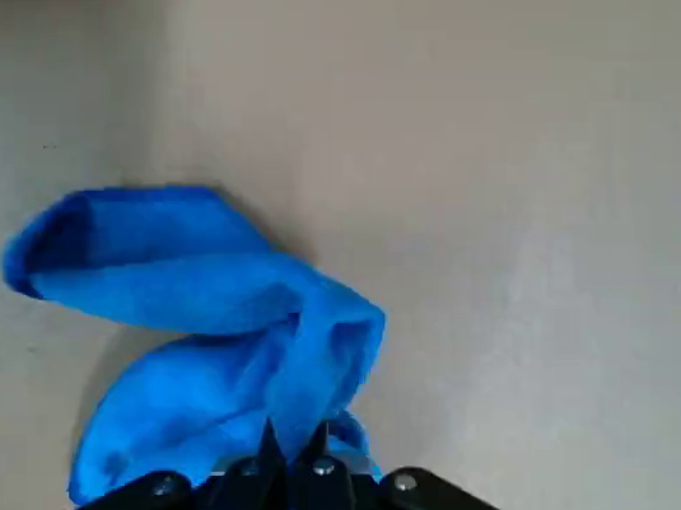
Point x=357, y=387 and point x=106, y=164: which is further from the camera?
point x=106, y=164
Estimate depth: point x=476, y=444.
0.221 metres
what depth is point x=676, y=167 at
0.209 metres
Where along the depth axis is point x=293, y=290, counting from the camera?
0.160 metres
I'd like to know which is nearer the camera: point x=267, y=307 or point x=577, y=162.
point x=267, y=307
For the log: distance between point x=476, y=444 and point x=577, y=162?
0.130 metres
